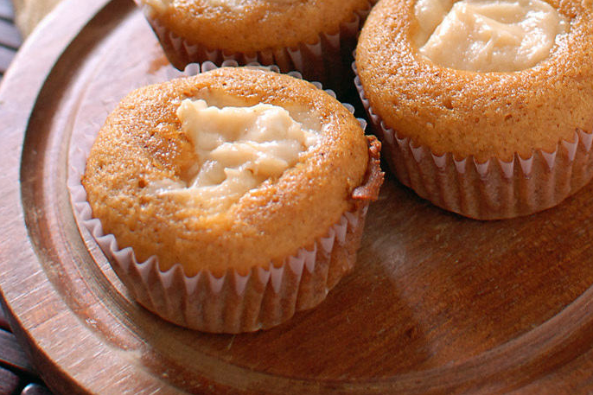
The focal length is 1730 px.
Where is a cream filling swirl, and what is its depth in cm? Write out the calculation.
Position in the image: (486, 30)
Edge pixels: (416, 28), (565, 31)
Apparent span = √((565 − 416)² + (31 − 28)²) = 149 px
Real span ≈ 3.9 cm
Depth = focal length × real span / apparent span = 1730 × 3.9 / 149 = 45.3 cm
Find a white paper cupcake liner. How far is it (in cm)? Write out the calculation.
Position in the image: (232, 287)
Edge pixels: (111, 264), (352, 266)
Apparent span = √((352 − 111)² + (266 − 264)²) = 241 px
Real span ≈ 5.8 cm
Depth = focal length × real span / apparent span = 1730 × 5.8 / 241 = 41.6 cm
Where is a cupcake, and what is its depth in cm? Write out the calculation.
Position in the image: (230, 196)
Edge pixels: (76, 210), (381, 178)
Apparent span = √((381 − 76)² + (210 − 178)²) = 307 px
Real span ≈ 7.4 cm
Depth = focal length × real span / apparent span = 1730 × 7.4 / 307 = 41.7 cm
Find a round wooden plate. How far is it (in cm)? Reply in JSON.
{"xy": [420, 277], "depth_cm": 43.1}
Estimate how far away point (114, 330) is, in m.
0.42
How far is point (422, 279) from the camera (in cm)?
43.1
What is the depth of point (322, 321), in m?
0.42
